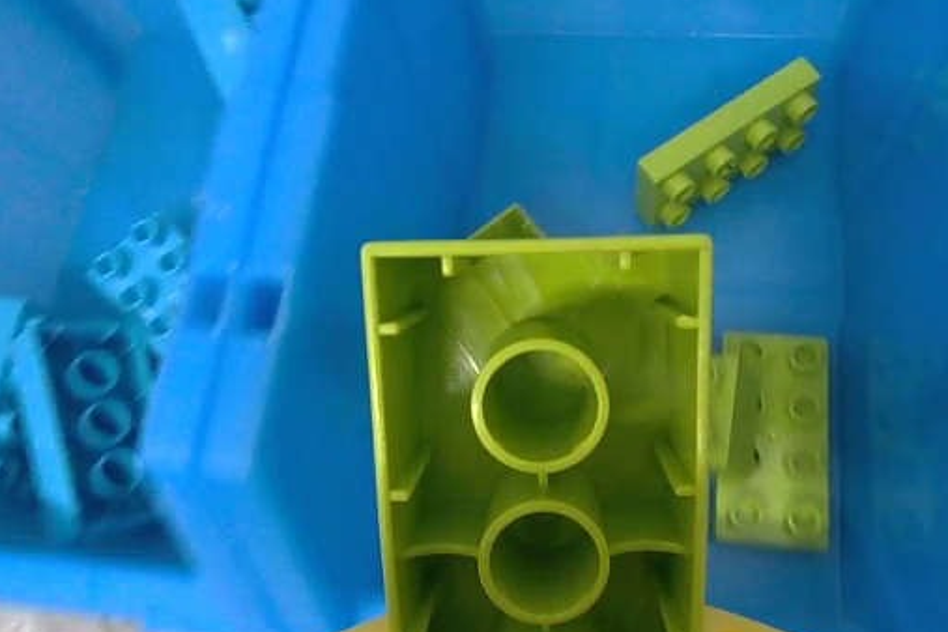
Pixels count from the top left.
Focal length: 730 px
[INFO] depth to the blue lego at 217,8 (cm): 25.8
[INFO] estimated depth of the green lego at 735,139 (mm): 227
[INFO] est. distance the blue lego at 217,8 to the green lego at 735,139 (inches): 7.4
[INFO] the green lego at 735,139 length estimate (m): 0.064
